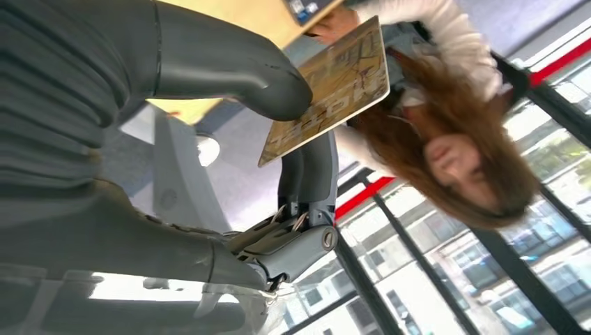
Q1. So how far away from us is pixel <305, 21> in this picture, in centimeters? Roughly is fine. Spell it out.
A1. Sixty-two centimetres

